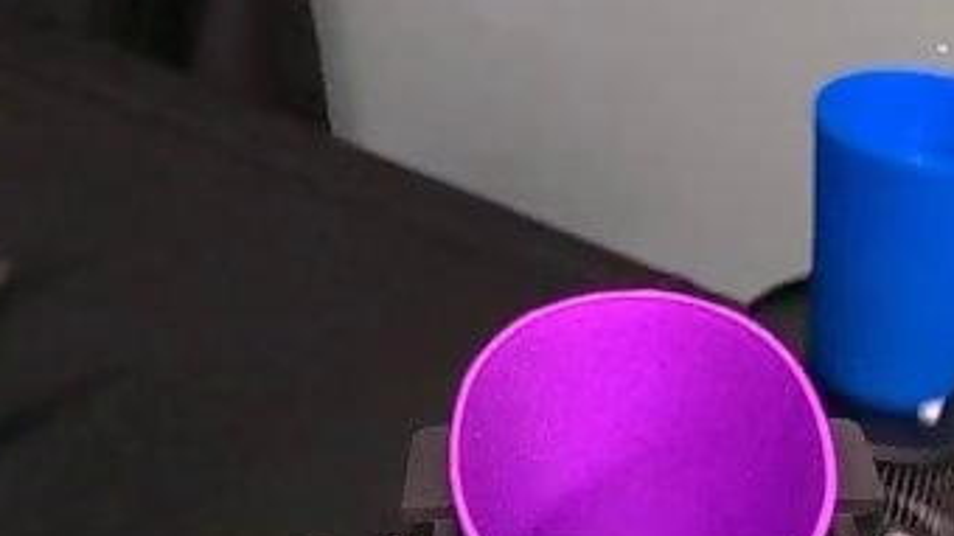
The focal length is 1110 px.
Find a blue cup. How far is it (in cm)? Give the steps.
Location: (879, 307)
Opposite edges: (833, 387), (953, 75)
Span in pixels = sqrt((953 - 833)^2 + (387 - 75)^2) = 334 px
Real span ≈ 9.7 cm
Distance from the camera = focal length * real span / span in pixels = 1110 * 9.7 / 334 = 32.2 cm
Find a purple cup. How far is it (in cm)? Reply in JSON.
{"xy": [643, 441], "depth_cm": 17.1}
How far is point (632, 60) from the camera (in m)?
0.85
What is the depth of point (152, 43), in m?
0.93
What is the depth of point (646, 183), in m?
0.89
